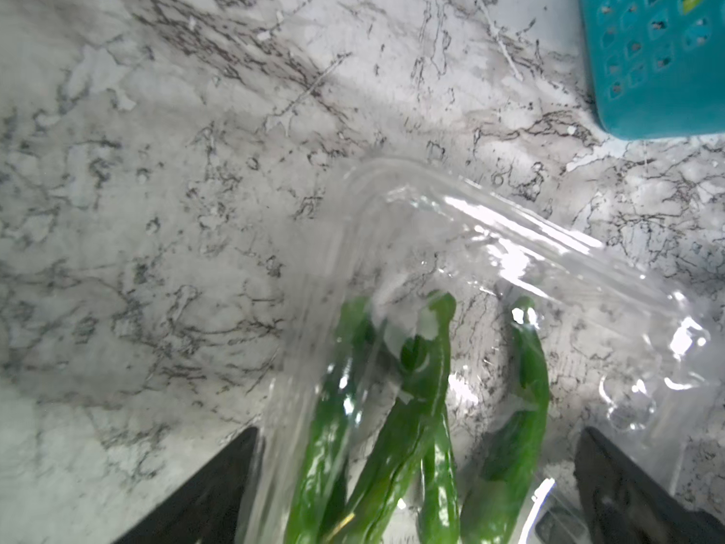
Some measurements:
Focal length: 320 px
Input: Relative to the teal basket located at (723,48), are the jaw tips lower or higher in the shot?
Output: lower
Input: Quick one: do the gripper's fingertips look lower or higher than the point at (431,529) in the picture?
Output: higher
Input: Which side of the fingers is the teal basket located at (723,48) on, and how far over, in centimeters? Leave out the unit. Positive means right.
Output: +9.7
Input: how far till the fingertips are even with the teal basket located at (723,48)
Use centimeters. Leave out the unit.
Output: 5.5
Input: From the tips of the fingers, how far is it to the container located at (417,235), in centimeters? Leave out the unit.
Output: 7.6
